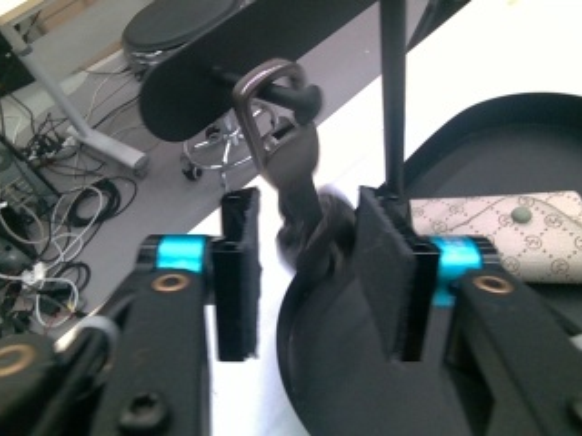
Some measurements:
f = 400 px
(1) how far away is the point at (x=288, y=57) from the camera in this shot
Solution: The point at (x=288, y=57) appears at a camera distance of 12.2 centimeters.
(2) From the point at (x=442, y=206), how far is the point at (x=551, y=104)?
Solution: The distance of the point at (x=442, y=206) from the point at (x=551, y=104) is about 12.8 centimeters.
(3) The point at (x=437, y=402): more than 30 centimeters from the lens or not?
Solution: Nope.
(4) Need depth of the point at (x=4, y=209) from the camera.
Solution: Measured from the camera, the point at (x=4, y=209) is 123.6 centimeters away.
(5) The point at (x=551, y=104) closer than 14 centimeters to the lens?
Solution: Nope.
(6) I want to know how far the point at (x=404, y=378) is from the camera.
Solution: The point at (x=404, y=378) has a depth from the camera of 22.5 centimeters.
